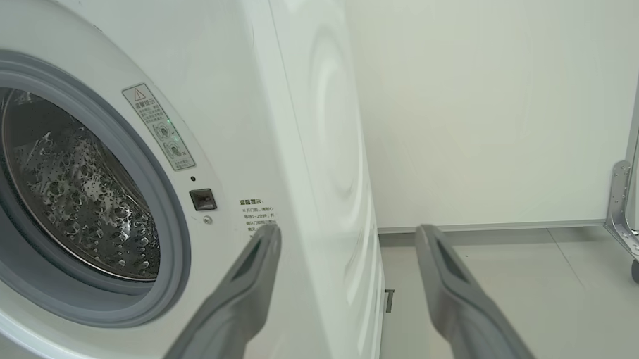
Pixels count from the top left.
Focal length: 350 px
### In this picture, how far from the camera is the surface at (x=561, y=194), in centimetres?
81.2 centimetres.

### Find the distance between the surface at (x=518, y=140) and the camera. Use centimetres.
78.3 centimetres.

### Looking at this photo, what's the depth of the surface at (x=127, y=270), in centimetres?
51.6 centimetres.

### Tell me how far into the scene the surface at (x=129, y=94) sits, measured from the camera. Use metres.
0.300 metres.

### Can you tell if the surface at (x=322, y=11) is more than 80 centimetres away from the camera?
No.

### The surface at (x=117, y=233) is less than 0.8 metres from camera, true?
Yes.

